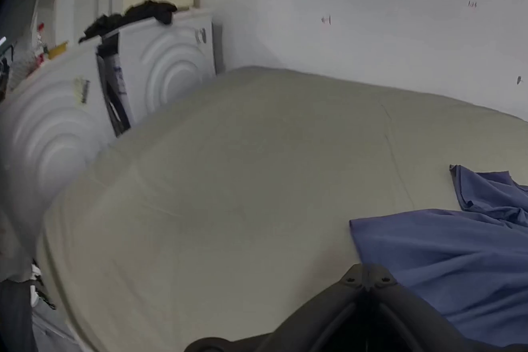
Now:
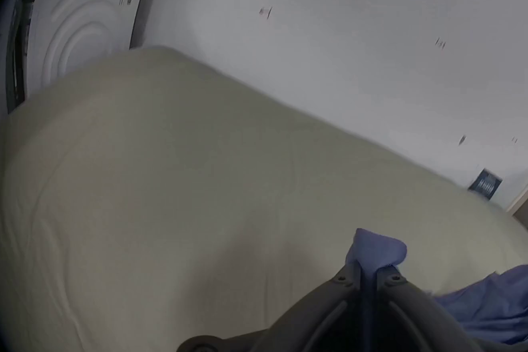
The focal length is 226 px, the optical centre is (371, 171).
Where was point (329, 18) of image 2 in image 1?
[374, 8]
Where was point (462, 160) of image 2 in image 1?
[524, 98]
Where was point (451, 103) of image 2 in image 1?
[497, 49]
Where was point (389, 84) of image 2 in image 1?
[441, 46]
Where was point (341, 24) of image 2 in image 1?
[386, 9]
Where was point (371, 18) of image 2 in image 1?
out of view
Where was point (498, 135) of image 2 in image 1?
out of view
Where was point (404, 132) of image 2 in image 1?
[465, 84]
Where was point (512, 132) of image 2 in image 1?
out of view
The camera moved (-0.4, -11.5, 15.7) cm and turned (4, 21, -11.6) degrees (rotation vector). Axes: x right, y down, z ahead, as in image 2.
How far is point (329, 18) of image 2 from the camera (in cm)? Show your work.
Match in image 1: (374, 8)
Lens distortion: too large to triangulate
Depth by eye ~ 66.4 cm
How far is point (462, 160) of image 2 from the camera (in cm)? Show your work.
Match in image 1: (524, 98)
Lens distortion: too large to triangulate
Depth by eye ~ 104.9 cm
